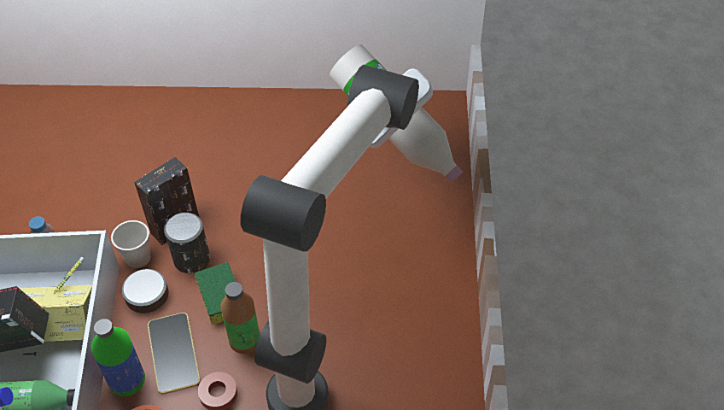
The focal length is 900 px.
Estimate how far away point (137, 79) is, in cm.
211.9
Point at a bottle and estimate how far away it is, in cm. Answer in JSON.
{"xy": [240, 319], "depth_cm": 158.6}
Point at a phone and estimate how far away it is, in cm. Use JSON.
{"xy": [173, 353], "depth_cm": 167.2}
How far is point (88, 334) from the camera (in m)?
1.571
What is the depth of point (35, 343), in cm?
159.4
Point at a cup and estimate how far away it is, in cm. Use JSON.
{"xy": [131, 240], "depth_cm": 181.4}
